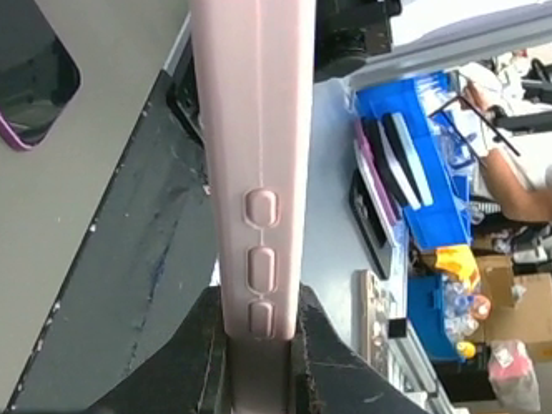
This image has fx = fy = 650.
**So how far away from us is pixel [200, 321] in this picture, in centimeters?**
about 11.7 cm

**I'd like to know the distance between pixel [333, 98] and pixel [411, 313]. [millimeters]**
about 2286 mm

